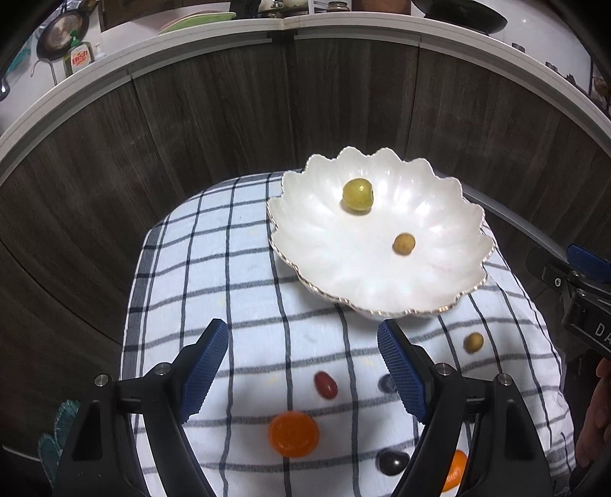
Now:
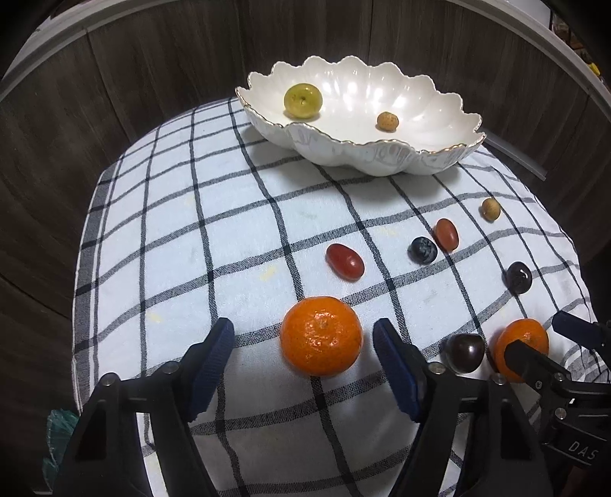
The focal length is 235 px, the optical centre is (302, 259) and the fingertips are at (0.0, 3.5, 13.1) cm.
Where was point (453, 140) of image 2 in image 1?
[461, 265]
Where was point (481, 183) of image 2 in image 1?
[479, 308]
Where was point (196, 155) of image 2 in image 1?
[230, 248]
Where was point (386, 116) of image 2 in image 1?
[404, 239]
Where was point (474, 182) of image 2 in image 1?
[472, 307]
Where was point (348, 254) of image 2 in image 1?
[328, 382]
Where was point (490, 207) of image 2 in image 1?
[473, 342]
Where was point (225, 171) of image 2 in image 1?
[253, 276]
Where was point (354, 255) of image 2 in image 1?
[332, 383]
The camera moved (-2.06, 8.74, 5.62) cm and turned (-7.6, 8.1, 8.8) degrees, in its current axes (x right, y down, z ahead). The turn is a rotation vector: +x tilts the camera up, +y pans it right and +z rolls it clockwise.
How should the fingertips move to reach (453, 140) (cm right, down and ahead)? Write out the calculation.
Same point in image 1: (461, 265)
Lens distortion: too large to triangulate
Depth by eye ≈ 20.3 cm
Right of the camera ≈ 17.5 cm
Down from the camera ≈ -13.7 cm
Offset = (right, down, depth) − fingertips = (17.5, -13.7, 20.3) − (0.0, 3.5, 13.1) = (17.5, -17.2, 7.2) cm
Would closing now pinch that exact spot? no
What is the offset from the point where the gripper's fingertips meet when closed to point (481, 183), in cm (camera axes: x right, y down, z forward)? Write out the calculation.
Same point in image 1: (479, 308)
Lens distortion: too large to triangulate
Depth by eye ≈ 20.9 cm
Right of the camera ≈ 21.4 cm
Down from the camera ≈ -9.1 cm
Offset = (right, down, depth) − fingertips = (21.4, -9.1, 20.9) − (0.0, 3.5, 13.1) = (21.4, -12.6, 7.8) cm
Would closing now pinch that exact spot? no
